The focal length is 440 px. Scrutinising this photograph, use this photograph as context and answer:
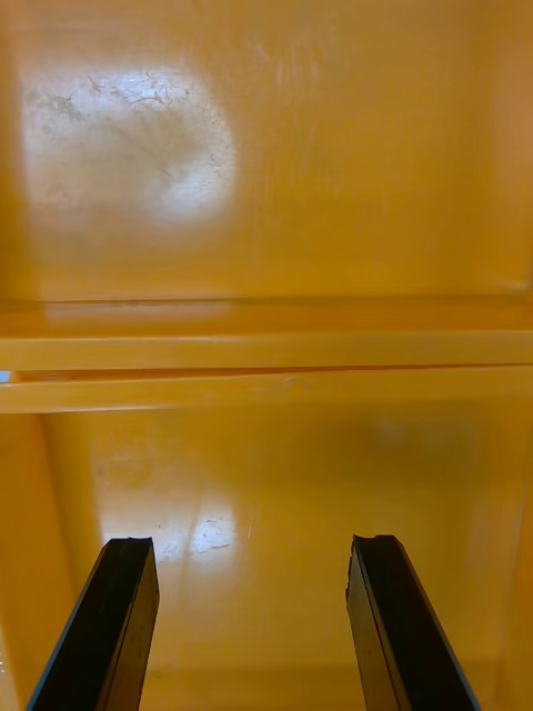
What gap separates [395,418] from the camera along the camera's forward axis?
263 millimetres

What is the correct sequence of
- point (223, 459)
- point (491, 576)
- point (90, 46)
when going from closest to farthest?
1. point (90, 46)
2. point (223, 459)
3. point (491, 576)

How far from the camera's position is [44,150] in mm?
224

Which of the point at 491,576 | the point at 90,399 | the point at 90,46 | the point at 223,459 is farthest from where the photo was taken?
the point at 491,576

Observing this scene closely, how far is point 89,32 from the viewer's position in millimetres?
211

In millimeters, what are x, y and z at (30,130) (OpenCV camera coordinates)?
(-116, -110, 222)

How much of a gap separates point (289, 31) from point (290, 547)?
0.296 metres

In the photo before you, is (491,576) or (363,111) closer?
(363,111)

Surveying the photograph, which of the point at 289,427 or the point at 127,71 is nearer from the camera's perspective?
the point at 127,71

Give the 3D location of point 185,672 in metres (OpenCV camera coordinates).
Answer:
(-0.051, 0.239, 0.314)

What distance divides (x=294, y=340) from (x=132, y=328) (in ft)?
0.246

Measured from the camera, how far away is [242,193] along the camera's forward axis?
0.757 ft

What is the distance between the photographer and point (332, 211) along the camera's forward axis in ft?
0.765

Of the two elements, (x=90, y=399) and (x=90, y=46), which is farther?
(x=90, y=46)

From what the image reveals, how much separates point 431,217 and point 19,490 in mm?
275

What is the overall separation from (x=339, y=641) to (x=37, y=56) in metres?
0.402

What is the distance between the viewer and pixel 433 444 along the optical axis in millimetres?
268

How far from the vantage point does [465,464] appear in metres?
0.272

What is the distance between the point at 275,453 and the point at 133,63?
226 mm

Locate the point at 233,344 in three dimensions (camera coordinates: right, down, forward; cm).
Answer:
(-0.9, 0.0, 18.5)

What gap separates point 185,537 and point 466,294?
0.749ft

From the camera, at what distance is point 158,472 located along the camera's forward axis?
0.891ft

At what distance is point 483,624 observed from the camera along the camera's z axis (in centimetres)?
30.5
